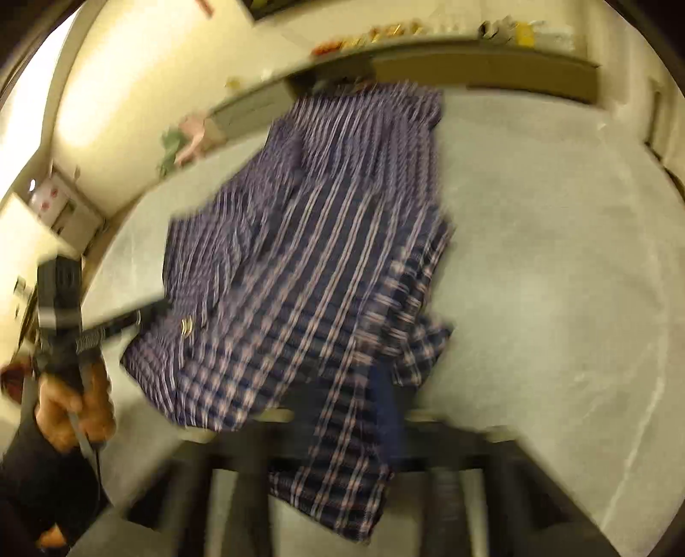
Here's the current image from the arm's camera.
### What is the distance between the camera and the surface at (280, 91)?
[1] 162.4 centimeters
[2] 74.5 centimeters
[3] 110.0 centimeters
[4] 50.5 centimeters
3

